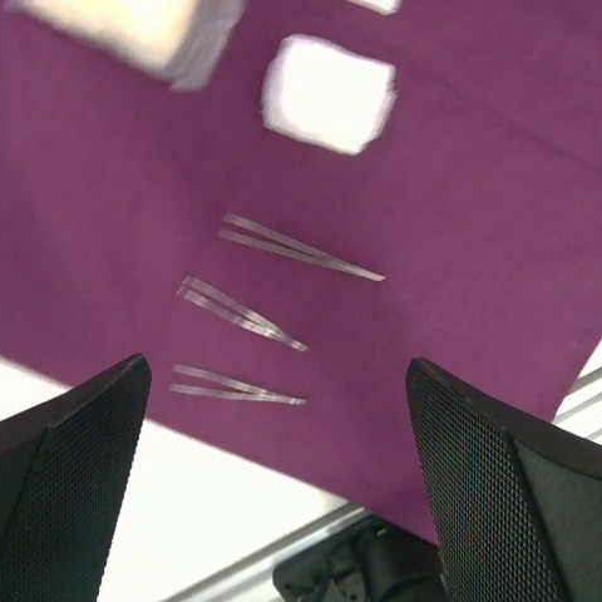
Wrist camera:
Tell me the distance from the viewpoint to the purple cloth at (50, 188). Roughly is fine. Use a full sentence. The purple cloth has a depth from the camera of 32 centimetres.
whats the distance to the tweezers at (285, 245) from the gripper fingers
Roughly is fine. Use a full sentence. The tweezers at (285, 245) sit 20 centimetres from the gripper's fingertips.
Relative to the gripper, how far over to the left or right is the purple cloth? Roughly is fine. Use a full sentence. To line the gripper up with the purple cloth, it needs to move 15 centimetres to the left.
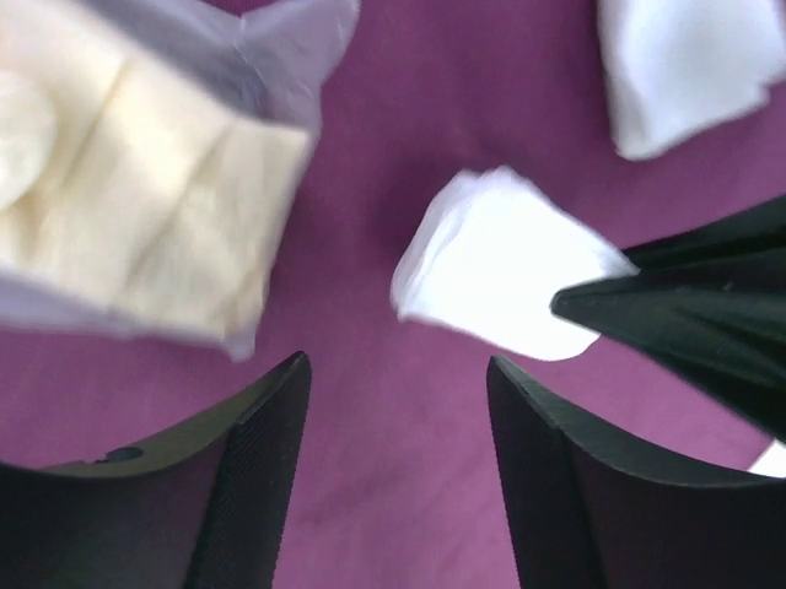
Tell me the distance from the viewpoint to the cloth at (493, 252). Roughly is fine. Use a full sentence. The cloth at (493, 252) has a depth from the camera of 14 centimetres.
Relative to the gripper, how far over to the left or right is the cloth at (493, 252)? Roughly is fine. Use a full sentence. To line the gripper up with the cloth at (493, 252), it needs to move 3 centimetres to the right.
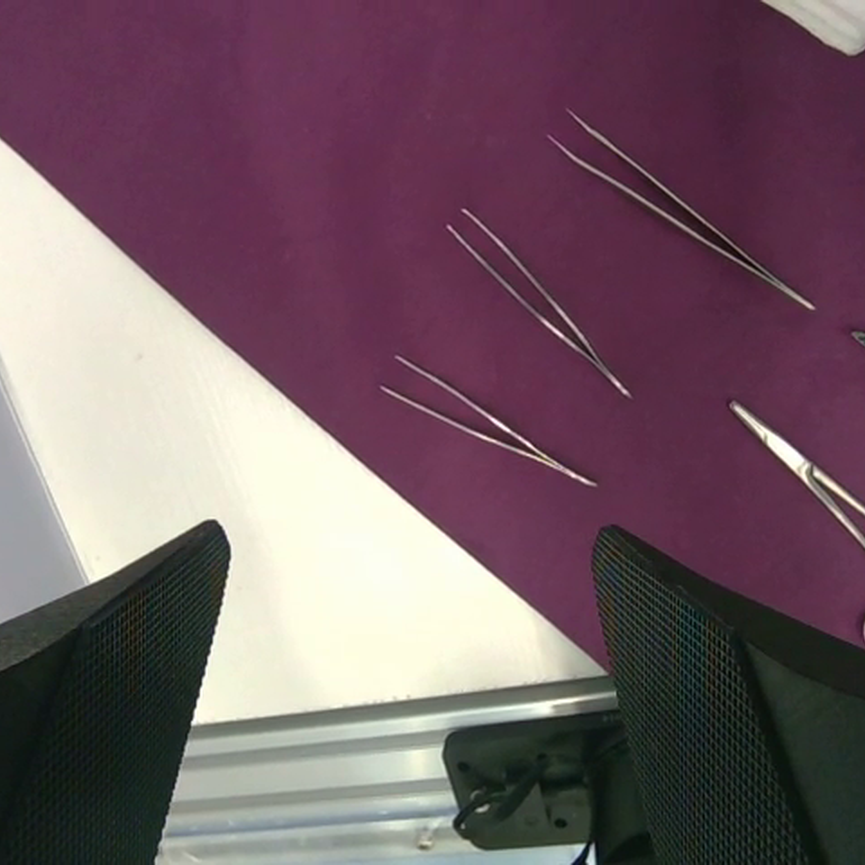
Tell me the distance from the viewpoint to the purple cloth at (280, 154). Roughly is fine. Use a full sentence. The purple cloth has a depth from the camera of 28 centimetres.
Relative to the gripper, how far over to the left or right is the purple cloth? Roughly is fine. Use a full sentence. To line the gripper up with the purple cloth, it needs to move 5 centimetres to the left.
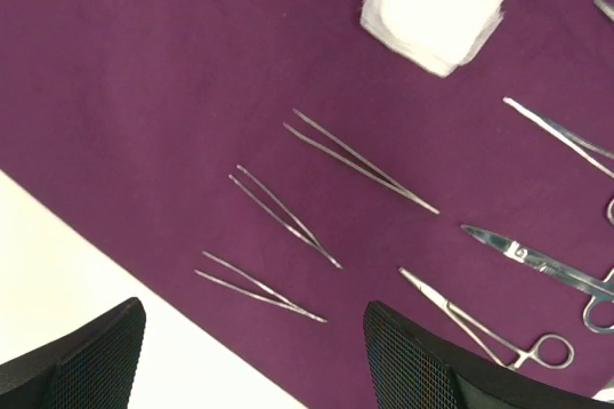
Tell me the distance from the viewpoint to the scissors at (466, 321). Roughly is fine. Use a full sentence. The scissors at (466, 321) have a depth from the camera of 32 centimetres.
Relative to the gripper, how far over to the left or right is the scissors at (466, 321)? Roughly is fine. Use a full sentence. To line the gripper up with the scissors at (466, 321), it needs to move 15 centimetres to the right.
